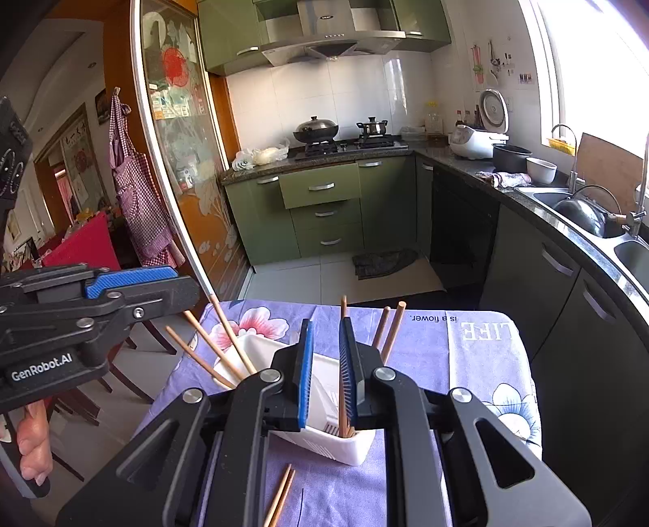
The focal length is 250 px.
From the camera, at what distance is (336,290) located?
1647 mm

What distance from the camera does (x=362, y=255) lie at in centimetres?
188.1

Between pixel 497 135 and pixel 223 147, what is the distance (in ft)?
5.78

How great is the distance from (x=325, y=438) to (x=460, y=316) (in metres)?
0.35

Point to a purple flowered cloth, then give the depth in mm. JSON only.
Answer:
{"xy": [467, 365], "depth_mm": 311}

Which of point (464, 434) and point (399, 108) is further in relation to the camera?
point (399, 108)

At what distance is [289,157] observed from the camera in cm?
168.3

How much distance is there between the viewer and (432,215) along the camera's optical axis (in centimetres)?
134.2

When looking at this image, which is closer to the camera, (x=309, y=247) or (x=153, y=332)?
(x=153, y=332)

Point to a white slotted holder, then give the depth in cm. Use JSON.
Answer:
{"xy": [345, 446], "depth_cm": 15.3}

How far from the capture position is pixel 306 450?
0.837 ft

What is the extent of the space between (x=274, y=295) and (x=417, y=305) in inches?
37.24

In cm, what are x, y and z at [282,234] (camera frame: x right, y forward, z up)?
(-28.5, 173.8, 23.3)

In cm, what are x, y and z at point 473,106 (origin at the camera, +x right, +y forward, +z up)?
(103.1, 120.7, 110.5)

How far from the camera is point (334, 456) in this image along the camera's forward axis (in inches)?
8.21

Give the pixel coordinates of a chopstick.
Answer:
(341, 399)

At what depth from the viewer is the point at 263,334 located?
1.454 feet

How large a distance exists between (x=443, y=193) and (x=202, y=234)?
1.30 meters

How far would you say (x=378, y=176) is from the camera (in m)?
1.48

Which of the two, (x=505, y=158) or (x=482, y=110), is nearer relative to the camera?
(x=505, y=158)
